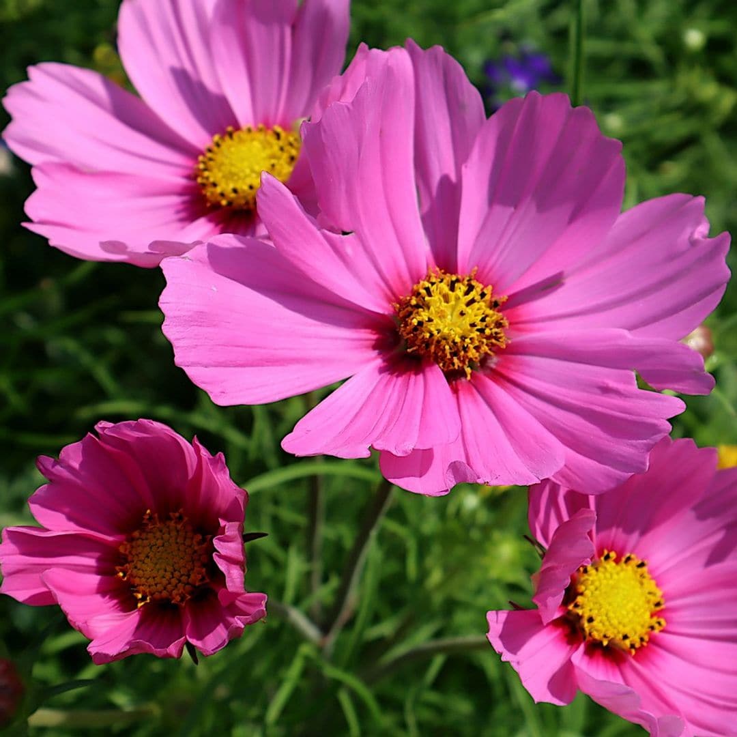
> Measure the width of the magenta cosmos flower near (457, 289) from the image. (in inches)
3 in.
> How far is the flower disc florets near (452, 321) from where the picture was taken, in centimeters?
18 cm.
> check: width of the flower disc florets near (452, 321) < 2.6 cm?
Yes.
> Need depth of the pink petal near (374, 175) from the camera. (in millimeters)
180 mm.
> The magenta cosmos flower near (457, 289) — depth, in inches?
7 in.
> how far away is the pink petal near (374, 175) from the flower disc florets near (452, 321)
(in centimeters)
2 cm.
